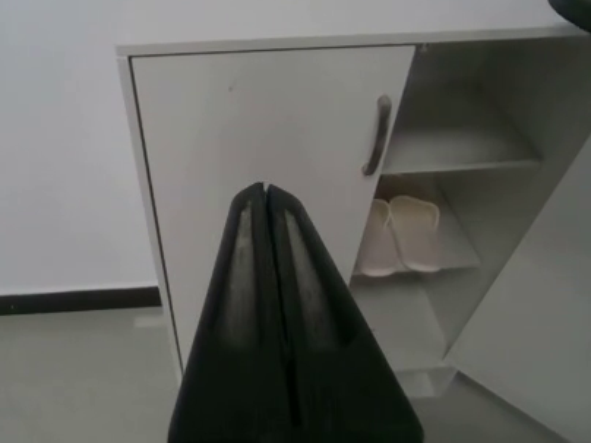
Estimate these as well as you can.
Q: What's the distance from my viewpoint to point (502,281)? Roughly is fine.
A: about 744 mm
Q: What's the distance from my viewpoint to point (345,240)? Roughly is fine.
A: about 608 mm
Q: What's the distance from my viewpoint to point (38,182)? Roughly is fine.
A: about 785 mm
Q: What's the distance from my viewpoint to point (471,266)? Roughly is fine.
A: about 834 mm
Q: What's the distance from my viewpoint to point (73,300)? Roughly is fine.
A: about 1018 mm
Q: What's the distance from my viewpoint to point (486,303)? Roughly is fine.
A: about 784 mm
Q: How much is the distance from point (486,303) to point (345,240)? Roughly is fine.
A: about 304 mm
